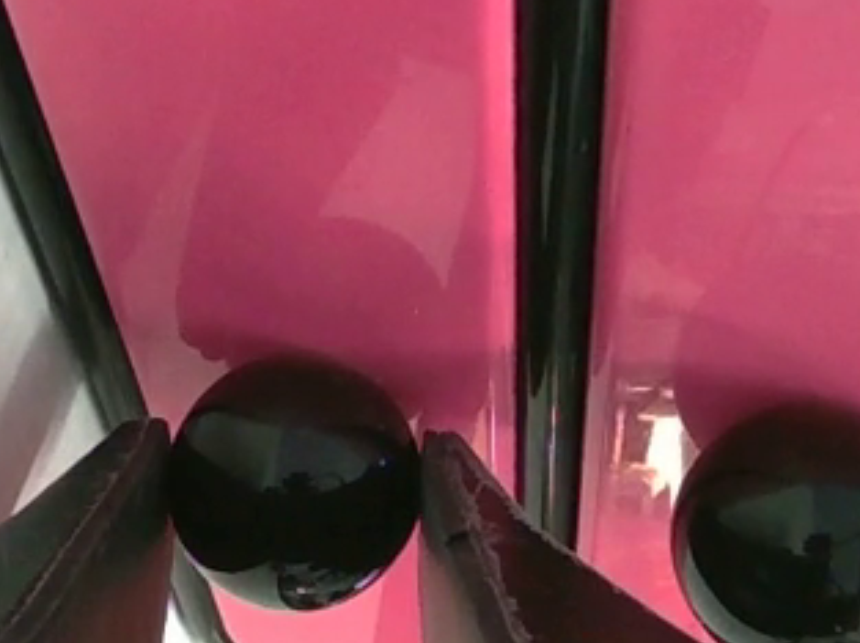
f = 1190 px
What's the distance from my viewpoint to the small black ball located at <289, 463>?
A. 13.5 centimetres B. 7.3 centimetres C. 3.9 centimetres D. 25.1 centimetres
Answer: A
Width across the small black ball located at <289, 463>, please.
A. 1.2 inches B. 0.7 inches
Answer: A
